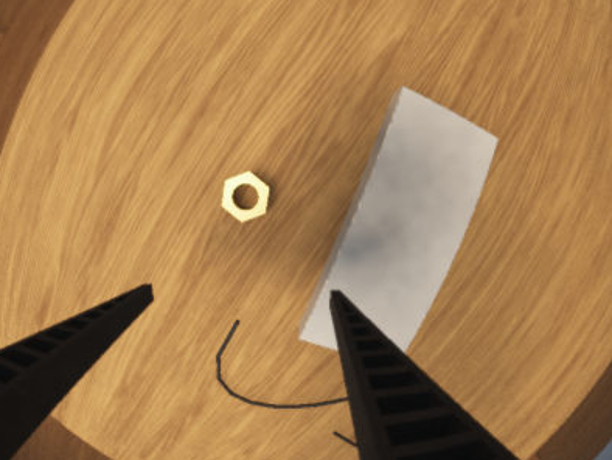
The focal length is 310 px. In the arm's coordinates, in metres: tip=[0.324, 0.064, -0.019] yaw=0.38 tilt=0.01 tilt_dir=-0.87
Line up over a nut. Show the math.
Nut: at (232, 204)
Spot straight below the gripper: (254, 258)
Offset right in the image: about -0.010 m
Offset up in the image: about 0.036 m
Image right, in the arm's axes = (cos(yaw), sin(yaw)) = (cos(0.38), sin(0.38)) = (0.929, 0.371)
Image up, in the arm's axes = (-sin(yaw), cos(yaw)) = (-0.371, 0.929)
Move = offset right * image right + offset up * image up = -0.010 * (0.929, 0.371) + 0.036 * (-0.371, 0.929) = (-0.023, 0.030) m
Goal = tip + move = (0.324, 0.064) + (-0.023, 0.030) = (0.301, 0.094) m
Length of the move = sqrt((-0.023)^2 + 0.030^2) = 0.038 m
Lined up already (within 0.02 m)? 0.038 >= 0.02, so no
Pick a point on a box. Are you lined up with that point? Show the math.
Box: at (404, 219)
Spot straight below the gripper: (254, 258)
Offset right in the image: about 0.089 m
Offset up in the image: about 0.029 m
Image right, in the arm's axes = (cos(yaw), sin(yaw)) = (cos(0.38), sin(0.38)) = (0.929, 0.371)
Image up, in the arm's axes = (-sin(yaw), cos(yaw)) = (-0.371, 0.929)
Move = offset right * image right + offset up * image up = 0.089 * (0.929, 0.371) + 0.029 * (-0.371, 0.929) = (0.072, 0.060) m
Goal = tip + move = (0.324, 0.064) + (0.072, 0.060) = (0.396, 0.124) m
Length of the move = sqrt(0.072^2 + 0.060^2) = 0.094 m
Lined up (within 0.02 m)? 0.094 >= 0.02, so no
